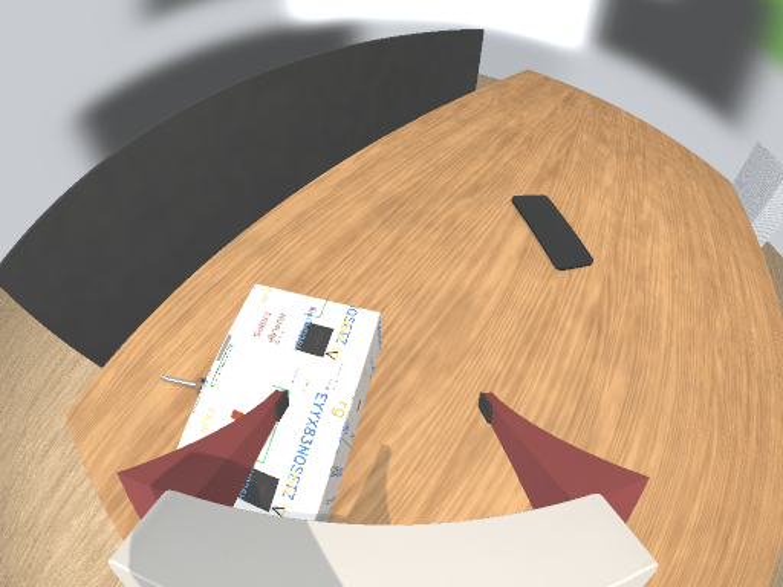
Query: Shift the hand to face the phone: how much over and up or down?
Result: right by 25.5 cm, then up by 11.7 cm
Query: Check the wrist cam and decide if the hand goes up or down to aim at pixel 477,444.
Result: down
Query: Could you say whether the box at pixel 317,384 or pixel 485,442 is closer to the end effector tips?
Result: the box
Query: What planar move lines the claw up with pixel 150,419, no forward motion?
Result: left by 27.3 cm, then down by 10.1 cm
